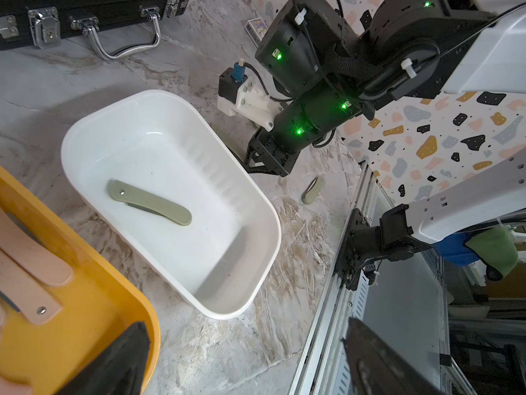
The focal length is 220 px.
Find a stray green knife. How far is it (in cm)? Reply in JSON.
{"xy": [144, 200], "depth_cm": 26.1}
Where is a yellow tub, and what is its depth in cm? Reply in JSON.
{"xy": [41, 355], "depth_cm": 18.8}
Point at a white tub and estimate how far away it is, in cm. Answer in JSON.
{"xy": [146, 143], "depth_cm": 29.2}
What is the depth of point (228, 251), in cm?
32.2
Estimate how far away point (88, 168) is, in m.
0.246
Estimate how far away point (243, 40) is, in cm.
49.9
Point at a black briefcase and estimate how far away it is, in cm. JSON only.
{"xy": [10, 23], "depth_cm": 21.4}
